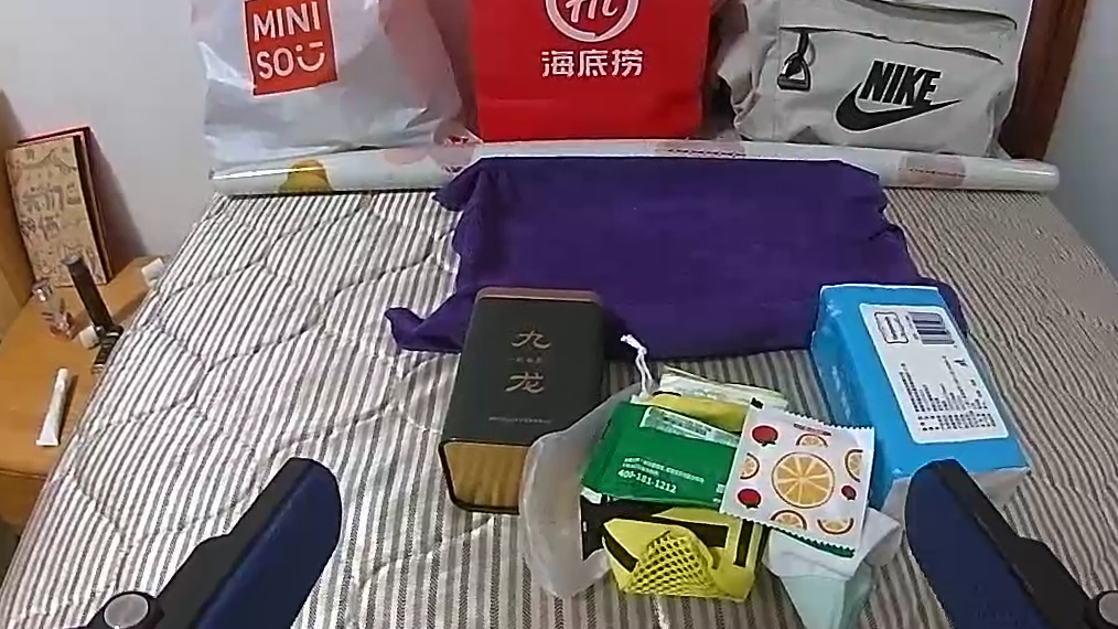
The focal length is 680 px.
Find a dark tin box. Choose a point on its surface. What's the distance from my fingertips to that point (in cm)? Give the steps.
Where the fingertips would meet: pixel (623, 448), depth ≈ 13.1 cm
Dark tin box: pixel (522, 387), depth ≈ 34.1 cm
Ahead = object depth − fingertip depth = 34.1 − 13.1 = 21.0 cm
Right of the fingertips ≈ -5.2 cm
Down from the fingertips ≈ 2.5 cm
Total distance = √(ahead² + right² + down²) = √(21.0² + (-5.2)² + 2.5²) = 21.8 cm
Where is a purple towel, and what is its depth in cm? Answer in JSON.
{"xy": [675, 245], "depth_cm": 54.9}
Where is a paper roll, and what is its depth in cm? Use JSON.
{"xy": [967, 170], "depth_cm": 64.5}
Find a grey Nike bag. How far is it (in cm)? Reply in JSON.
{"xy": [868, 72], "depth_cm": 62.6}
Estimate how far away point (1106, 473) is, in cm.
36.8
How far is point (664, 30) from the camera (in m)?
0.614
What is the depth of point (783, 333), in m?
0.447
